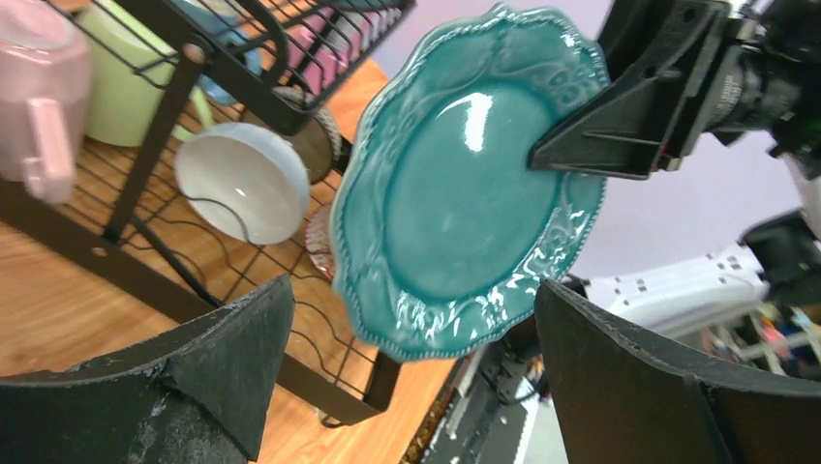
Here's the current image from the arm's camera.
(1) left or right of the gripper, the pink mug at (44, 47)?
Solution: left
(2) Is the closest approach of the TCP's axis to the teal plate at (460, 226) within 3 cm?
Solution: no
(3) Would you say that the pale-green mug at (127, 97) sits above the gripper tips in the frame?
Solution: yes
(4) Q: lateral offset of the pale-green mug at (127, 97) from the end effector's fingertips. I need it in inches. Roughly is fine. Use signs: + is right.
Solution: -9
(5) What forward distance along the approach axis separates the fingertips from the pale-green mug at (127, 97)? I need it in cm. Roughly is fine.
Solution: 21
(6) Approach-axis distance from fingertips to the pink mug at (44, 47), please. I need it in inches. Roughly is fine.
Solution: 6
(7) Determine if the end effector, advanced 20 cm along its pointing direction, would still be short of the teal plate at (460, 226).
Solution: no
